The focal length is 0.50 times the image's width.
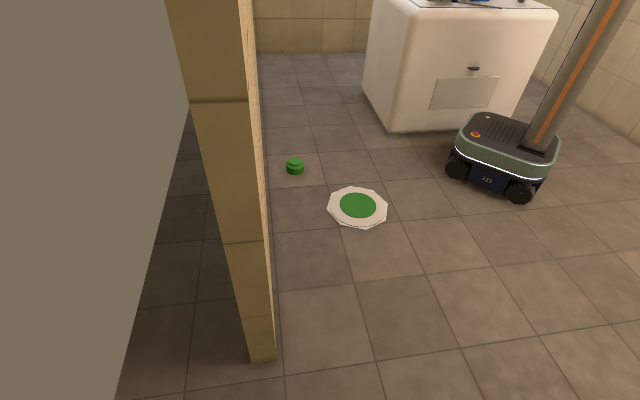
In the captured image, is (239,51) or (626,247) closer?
(239,51)

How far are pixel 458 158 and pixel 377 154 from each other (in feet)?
1.469

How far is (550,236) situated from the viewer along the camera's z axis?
1531 mm

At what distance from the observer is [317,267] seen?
4.412ft

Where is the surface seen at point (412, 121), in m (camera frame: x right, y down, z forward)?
(0.579, -0.491, 2.062)

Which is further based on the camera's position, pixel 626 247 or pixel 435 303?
pixel 626 247

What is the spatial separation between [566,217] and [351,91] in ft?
5.413

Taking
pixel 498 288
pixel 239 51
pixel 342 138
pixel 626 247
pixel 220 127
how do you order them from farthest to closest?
1. pixel 342 138
2. pixel 626 247
3. pixel 498 288
4. pixel 220 127
5. pixel 239 51

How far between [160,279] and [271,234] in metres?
0.470

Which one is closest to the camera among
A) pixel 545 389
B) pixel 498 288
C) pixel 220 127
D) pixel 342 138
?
pixel 220 127

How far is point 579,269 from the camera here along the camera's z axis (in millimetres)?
1398

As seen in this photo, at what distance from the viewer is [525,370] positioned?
1.082 metres

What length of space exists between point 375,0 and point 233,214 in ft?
6.797

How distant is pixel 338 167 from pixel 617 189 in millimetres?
1540

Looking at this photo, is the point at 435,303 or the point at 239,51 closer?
the point at 239,51

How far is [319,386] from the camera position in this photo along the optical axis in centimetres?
101.9

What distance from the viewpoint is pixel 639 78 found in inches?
83.99

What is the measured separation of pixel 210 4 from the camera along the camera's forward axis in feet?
1.230

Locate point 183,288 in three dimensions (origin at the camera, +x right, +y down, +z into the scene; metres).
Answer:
(-0.517, 0.335, 1.247)

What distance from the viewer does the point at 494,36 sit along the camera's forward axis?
1778mm

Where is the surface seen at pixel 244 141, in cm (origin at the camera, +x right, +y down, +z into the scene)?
(-11.5, -8.9, 50.2)

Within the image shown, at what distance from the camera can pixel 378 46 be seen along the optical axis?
2132mm

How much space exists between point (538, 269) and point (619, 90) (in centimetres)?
176.9
